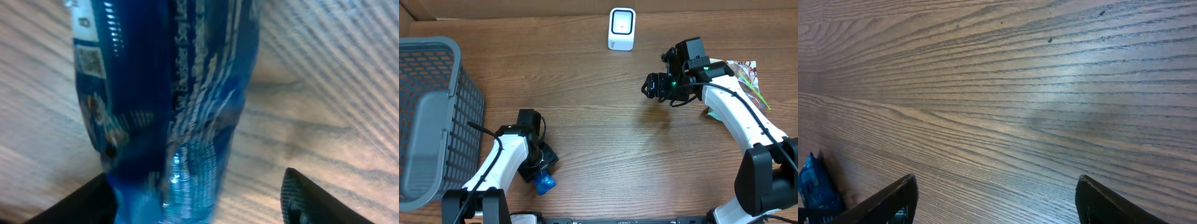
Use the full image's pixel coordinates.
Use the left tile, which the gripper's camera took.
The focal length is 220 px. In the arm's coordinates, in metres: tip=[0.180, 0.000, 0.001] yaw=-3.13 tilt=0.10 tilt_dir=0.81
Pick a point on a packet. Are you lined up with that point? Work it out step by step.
Packet: pixel (176, 82)
Where the gripper would land: (197, 159)
Gap right in the picture ≈ -0.003 m
Gap up in the picture ≈ 0.054 m
Picture right, in the arm's axes = (cos(yaw), sin(yaw)) = (cos(-3.13), sin(-3.13)) = (-1.000, -0.012)
Picture up, in the arm's axes = (-sin(yaw), cos(yaw)) = (0.012, -1.000)
Move = gap right · picture right + gap up · picture up = -0.003 · (-1.000, -0.012) + 0.054 · (0.012, -1.000) = (0.004, -0.054) m
Target = tip + move = (0.180, 0.000) + (0.004, -0.054) = (0.184, -0.054) m
Length of the move = √(0.004² + (-0.054)²) = 0.054 m
Lined up (within 0.02 m)? 0.054 ≥ 0.02, so no
